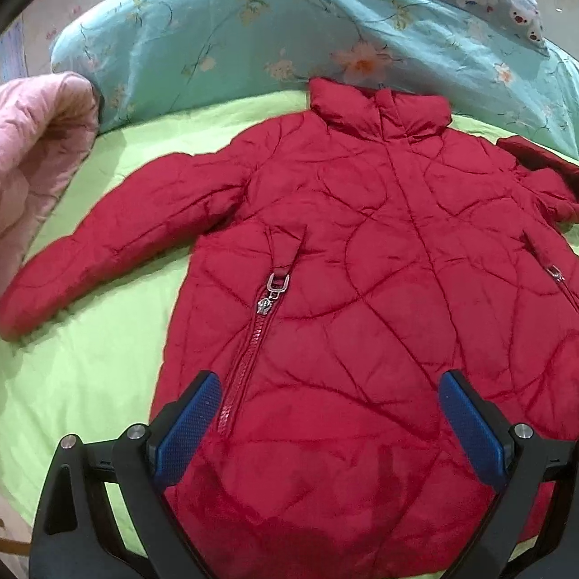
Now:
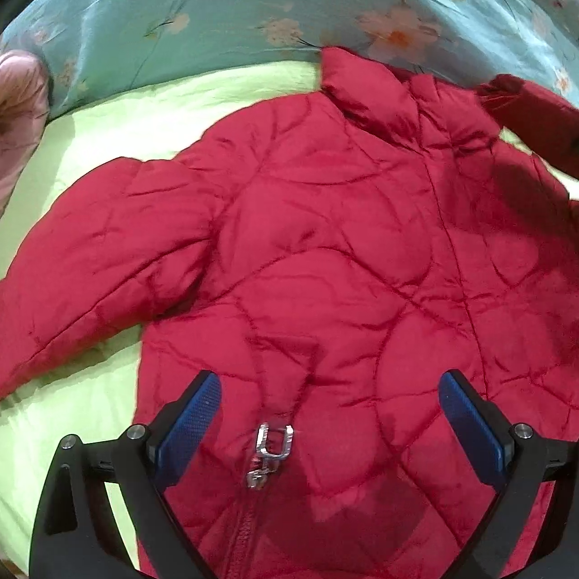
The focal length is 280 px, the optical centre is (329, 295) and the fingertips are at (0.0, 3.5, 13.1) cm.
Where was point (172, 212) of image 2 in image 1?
[218, 173]
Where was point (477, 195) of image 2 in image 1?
[427, 163]
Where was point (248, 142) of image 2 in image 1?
[264, 142]
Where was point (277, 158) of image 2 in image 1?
[283, 149]
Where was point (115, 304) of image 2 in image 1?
[181, 219]
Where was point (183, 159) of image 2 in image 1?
[220, 152]
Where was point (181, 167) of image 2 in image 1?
[221, 154]
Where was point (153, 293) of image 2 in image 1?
[207, 212]
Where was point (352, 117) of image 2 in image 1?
[332, 124]
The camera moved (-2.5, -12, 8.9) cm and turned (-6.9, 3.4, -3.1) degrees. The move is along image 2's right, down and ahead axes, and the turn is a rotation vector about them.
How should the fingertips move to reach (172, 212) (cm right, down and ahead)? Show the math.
In image 1: (218, 173)
Lens distortion: too large to triangulate
Depth by eye ~ 16.0 cm
Right of the camera ~ -10.5 cm
Down from the camera ~ -5.6 cm
Offset = (right, down, depth) - fingertips = (-10.5, -5.6, 16.0) - (0.0, 3.5, 13.1) = (-10.5, -9.1, 2.9) cm
Between the fingers? no
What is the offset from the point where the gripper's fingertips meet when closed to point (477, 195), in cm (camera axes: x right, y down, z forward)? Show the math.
In image 1: (427, 163)
Lens distortion: too large to triangulate
Depth by eye ~ 25.4 cm
Right of the camera ~ 15.8 cm
Down from the camera ~ -10.8 cm
Offset = (right, down, depth) - fingertips = (15.8, -10.8, 25.4) - (0.0, 3.5, 13.1) = (15.8, -14.3, 12.3) cm
Between the fingers? no
